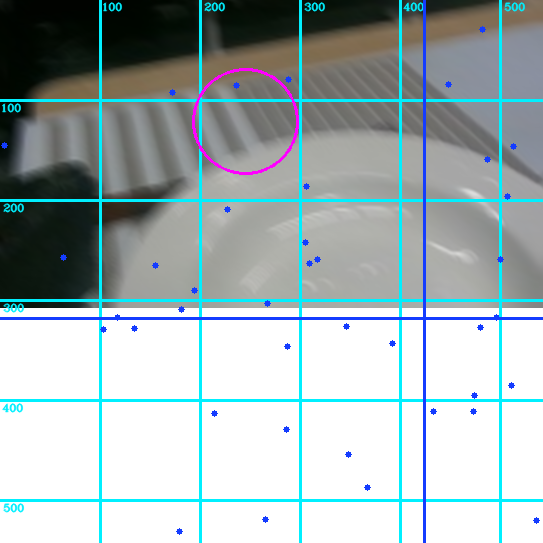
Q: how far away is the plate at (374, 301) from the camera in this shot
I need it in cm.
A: 24.2 cm.
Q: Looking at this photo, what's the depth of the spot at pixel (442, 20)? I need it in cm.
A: 55.5 cm.
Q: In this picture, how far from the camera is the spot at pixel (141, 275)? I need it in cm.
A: 22.8 cm.
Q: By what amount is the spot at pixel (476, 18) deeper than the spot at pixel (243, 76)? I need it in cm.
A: 7.8 cm.
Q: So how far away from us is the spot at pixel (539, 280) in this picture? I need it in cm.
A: 22.4 cm.
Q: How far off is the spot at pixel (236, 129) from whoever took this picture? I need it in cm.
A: 37.5 cm.
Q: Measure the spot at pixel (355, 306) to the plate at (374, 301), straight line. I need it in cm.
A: 1.0 cm.
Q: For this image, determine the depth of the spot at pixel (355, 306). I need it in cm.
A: 24.0 cm.
